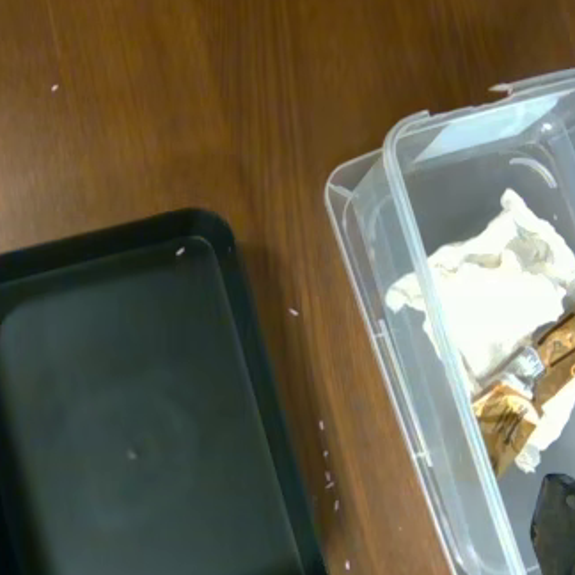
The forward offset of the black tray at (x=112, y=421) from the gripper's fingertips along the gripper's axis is 22.4 centimeters.
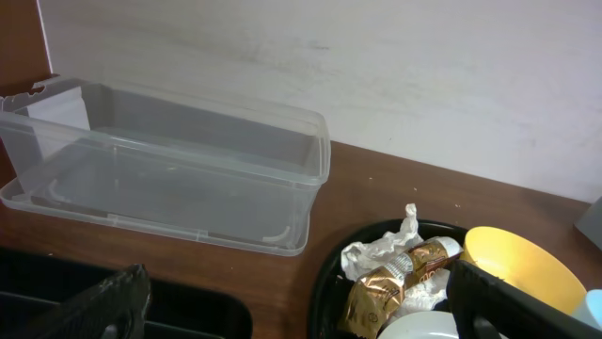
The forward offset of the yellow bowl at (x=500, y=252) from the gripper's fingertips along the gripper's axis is 22.0 centimeters.
